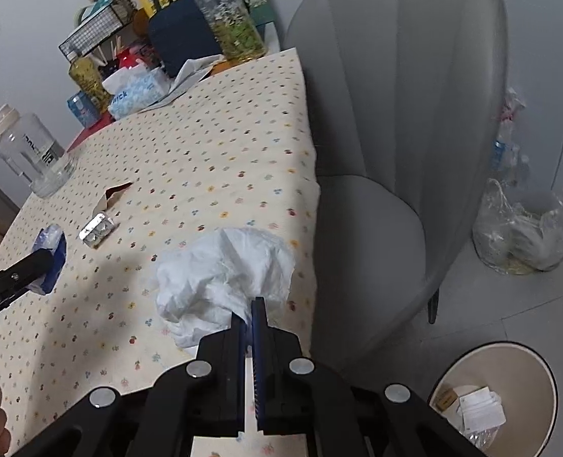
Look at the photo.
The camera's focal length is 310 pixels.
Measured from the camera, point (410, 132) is 0.49 m away.
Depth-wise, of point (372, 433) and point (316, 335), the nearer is point (372, 433).
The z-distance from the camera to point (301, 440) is 0.18 m.
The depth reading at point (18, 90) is 0.91 m.
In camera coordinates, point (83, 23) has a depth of 0.67 m.
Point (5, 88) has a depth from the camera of 0.88 m.
